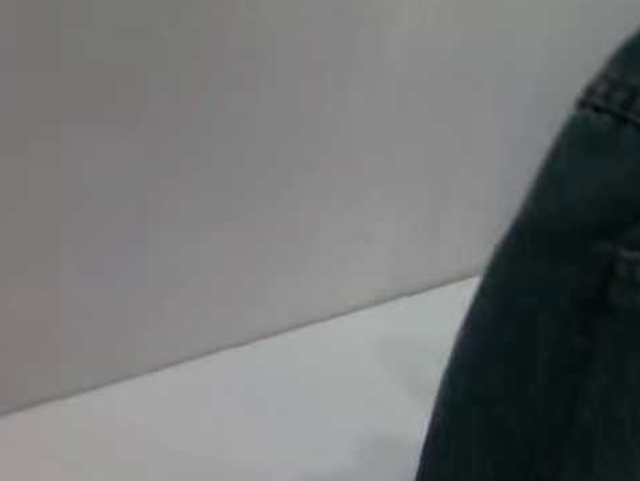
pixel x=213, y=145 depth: 36.4cm.
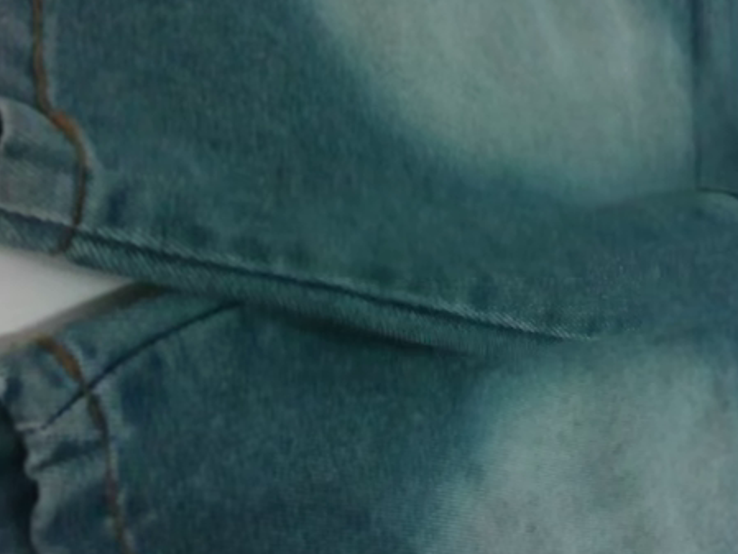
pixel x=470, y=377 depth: 24.8cm.
